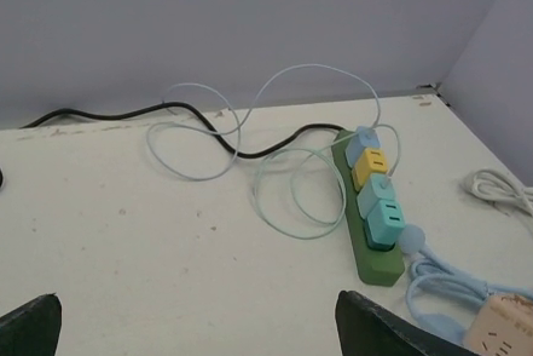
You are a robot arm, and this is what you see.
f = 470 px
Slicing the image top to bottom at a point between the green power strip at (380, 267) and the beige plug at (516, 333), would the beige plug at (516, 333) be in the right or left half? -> Right
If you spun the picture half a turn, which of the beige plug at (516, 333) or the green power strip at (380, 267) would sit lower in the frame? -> The green power strip
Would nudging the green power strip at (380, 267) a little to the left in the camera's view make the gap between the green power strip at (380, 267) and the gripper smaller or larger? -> Smaller
